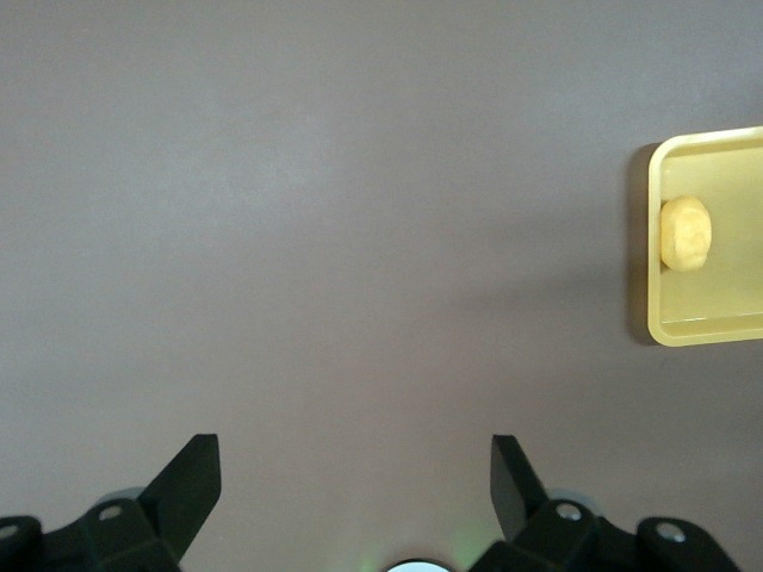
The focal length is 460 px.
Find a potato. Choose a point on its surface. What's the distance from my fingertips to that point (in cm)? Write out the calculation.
Where the fingertips would meet: at (356, 465), depth ≈ 16.4 cm
Potato: at (684, 232), depth ≈ 54.6 cm
Forward = object depth - fingertip depth = 54.6 - 16.4 = 38.2 cm
Right of the fingertips ≈ 36.7 cm
Down from the fingertips ≈ -13.1 cm
Distance = √(forward² + right² + down²) = √(38.2² + 36.7² + (-13.1)²) = 54.6 cm
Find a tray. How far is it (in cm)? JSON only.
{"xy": [703, 328], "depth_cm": 60.3}
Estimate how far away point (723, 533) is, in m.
0.667
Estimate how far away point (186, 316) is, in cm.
63.7
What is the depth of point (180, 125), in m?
0.586
